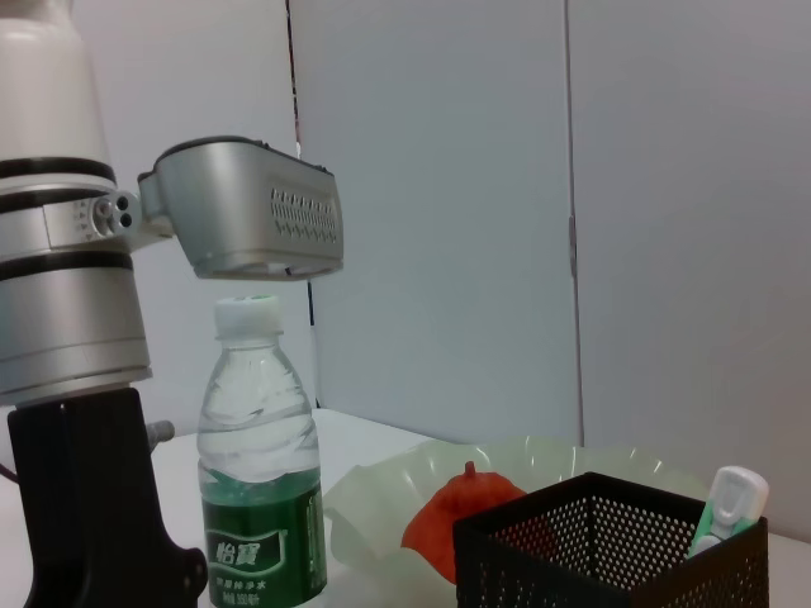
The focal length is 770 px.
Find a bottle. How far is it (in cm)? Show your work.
Position in the image: (260, 480)
Endpoints: (199, 457), (318, 450)
Apparent size = √((318 - 199)² + (457 - 450)²) = 119 px
True size ≈ 5.8 cm
Depth = focal length × true size / apparent size = 770 × 5.8 / 119 = 37.5 cm
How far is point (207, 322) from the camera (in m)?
0.865
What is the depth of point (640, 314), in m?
0.568
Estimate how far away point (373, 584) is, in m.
0.367
